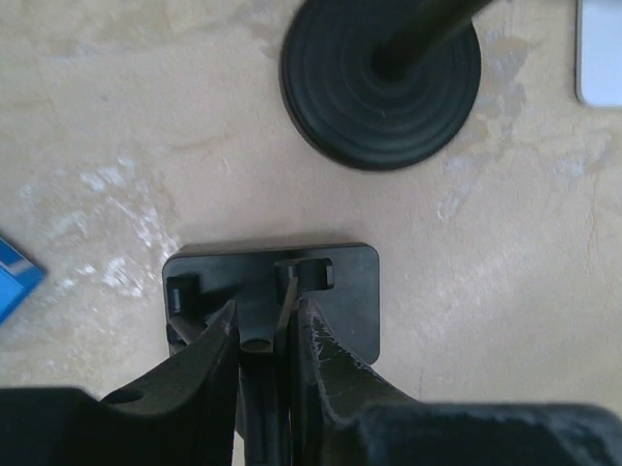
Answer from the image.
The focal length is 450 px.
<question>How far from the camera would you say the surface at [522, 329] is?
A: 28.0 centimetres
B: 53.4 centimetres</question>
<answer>A</answer>
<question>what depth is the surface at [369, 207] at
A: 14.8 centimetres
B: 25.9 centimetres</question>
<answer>B</answer>
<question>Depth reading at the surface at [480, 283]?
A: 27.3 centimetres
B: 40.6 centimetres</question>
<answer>A</answer>
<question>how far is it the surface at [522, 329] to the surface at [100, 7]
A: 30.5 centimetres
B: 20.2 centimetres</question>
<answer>A</answer>
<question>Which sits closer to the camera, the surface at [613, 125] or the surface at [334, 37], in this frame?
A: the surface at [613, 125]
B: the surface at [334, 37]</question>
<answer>B</answer>
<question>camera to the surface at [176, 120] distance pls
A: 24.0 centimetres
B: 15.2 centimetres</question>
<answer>A</answer>
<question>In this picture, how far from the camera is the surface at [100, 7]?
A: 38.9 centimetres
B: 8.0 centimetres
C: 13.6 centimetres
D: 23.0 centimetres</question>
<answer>D</answer>
